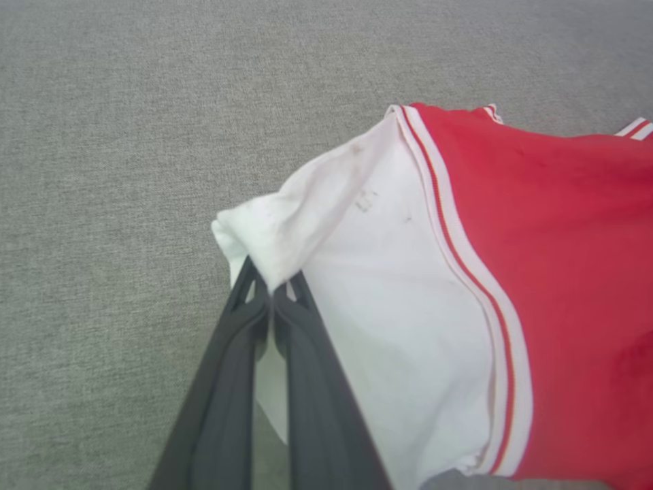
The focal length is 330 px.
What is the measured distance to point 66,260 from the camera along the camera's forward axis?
0.465 ft

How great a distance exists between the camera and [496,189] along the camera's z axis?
0.199m

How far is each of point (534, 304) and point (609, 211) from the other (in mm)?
90

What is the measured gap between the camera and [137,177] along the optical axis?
0.165 m

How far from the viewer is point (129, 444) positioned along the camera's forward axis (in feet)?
0.409

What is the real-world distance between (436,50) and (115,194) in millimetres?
247

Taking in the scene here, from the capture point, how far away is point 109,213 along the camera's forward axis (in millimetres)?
154

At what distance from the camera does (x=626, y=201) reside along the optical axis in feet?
0.705

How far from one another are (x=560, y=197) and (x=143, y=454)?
252 mm

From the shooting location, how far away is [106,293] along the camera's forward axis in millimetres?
141

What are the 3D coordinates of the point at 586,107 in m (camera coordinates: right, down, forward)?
(0.191, -0.101, 0.260)

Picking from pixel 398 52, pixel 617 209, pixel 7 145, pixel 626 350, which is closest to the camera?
pixel 7 145

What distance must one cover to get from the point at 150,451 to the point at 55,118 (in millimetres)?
184

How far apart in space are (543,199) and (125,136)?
9.56 inches

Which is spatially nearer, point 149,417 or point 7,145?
point 149,417

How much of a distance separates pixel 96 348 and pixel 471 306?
169mm

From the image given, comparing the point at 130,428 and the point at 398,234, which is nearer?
the point at 130,428

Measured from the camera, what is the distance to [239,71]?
20.9 centimetres

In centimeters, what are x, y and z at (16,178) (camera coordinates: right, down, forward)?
(-16.2, -3.5, 15.1)

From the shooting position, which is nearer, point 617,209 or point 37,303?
point 37,303

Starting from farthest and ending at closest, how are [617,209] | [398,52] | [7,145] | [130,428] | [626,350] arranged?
[398,52] > [617,209] > [626,350] > [7,145] > [130,428]

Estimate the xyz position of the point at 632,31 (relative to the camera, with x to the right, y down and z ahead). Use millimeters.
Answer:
(305, -212, 342)

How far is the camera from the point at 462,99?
235 mm
